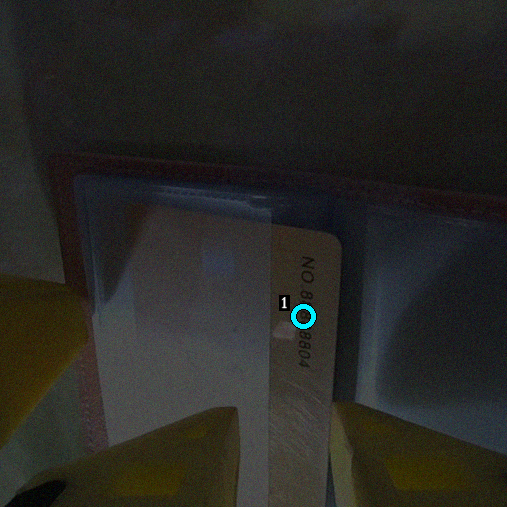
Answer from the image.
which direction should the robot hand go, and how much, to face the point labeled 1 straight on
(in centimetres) Right: 0.4 centimetres; up: 1.7 centimetres.
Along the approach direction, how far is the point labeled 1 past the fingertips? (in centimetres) 1.3 centimetres.
